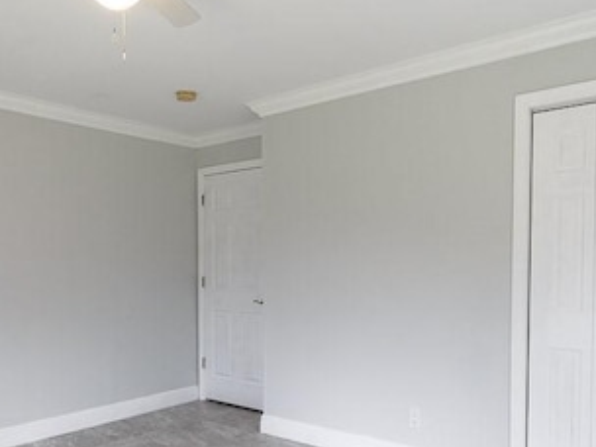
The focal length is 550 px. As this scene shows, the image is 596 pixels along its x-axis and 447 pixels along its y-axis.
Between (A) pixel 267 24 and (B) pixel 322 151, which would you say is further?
(B) pixel 322 151

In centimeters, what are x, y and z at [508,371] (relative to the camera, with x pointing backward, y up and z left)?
(-295, -81, -113)

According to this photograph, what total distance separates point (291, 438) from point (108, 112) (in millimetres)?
2814

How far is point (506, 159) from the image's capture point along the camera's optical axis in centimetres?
307

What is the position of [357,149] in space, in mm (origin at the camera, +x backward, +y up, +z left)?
(-3680, 458, -381)

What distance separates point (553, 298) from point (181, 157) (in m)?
3.38

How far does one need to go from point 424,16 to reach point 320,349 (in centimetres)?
214

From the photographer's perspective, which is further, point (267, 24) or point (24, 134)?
point (24, 134)

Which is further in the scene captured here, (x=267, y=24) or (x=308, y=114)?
(x=308, y=114)

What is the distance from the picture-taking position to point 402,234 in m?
3.43

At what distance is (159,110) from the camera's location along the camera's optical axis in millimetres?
4306

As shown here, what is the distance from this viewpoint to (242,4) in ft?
8.71

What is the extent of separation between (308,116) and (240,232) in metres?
1.39

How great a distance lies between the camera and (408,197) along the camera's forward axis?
3425 mm

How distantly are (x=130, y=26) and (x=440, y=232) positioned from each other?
1.99 metres

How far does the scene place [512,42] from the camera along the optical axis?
3034 mm

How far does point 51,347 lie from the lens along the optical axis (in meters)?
3.97

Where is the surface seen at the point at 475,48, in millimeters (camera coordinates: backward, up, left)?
(-3140, 923, -947)

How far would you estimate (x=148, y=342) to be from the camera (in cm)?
464

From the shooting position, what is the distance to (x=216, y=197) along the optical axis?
5089mm

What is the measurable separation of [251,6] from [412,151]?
1.30 metres
